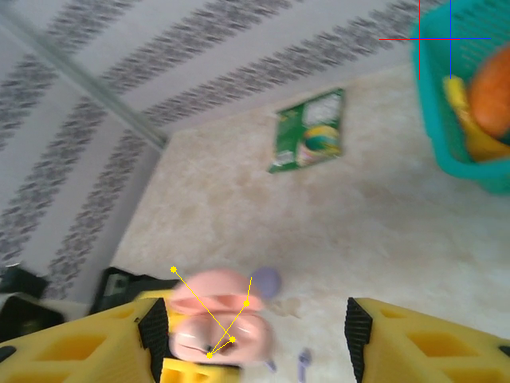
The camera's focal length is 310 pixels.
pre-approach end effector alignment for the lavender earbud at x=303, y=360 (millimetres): 56 to the right, then 261 down
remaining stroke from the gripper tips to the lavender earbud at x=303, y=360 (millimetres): 175
